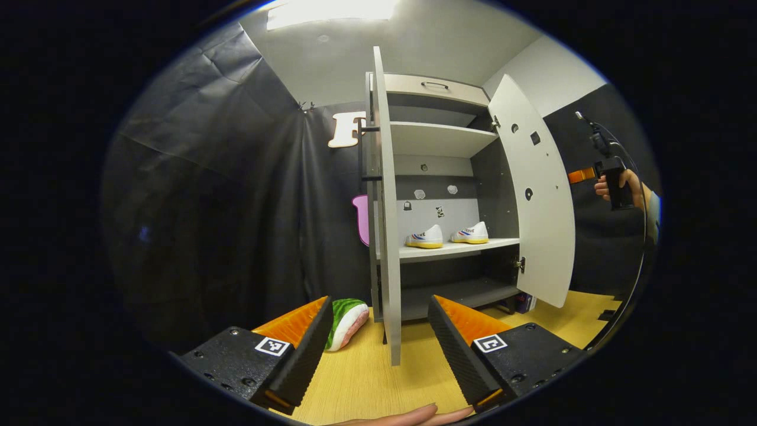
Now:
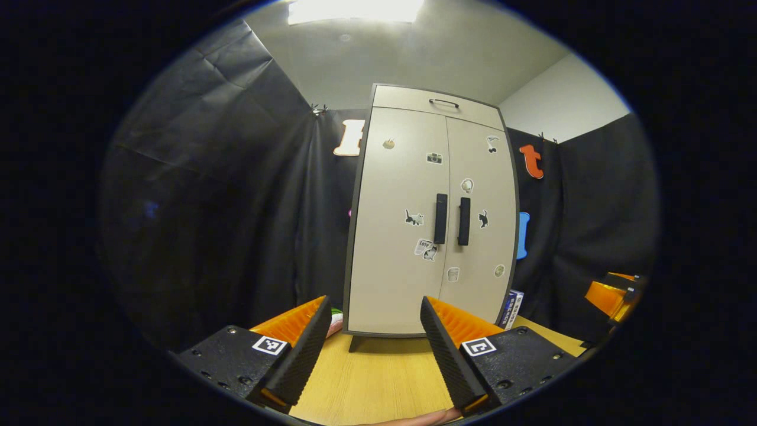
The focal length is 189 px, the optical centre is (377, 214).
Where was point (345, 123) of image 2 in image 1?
[336, 117]
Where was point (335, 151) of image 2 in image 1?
[329, 144]
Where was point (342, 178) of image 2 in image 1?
[340, 170]
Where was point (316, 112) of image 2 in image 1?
[304, 110]
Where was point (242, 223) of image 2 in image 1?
[239, 220]
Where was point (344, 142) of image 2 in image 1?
[337, 135]
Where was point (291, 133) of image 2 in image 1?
[283, 126]
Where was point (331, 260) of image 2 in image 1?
[340, 257]
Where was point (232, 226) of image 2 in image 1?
[229, 223]
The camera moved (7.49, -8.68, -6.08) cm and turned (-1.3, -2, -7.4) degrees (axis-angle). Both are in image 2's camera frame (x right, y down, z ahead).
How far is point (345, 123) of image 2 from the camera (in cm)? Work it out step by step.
Same point in image 1: (336, 117)
Lens distortion: too large to triangulate
Depth: about 107.7 cm
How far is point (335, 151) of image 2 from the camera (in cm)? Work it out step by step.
Same point in image 1: (329, 144)
Lens distortion: too large to triangulate
Depth: about 106.6 cm
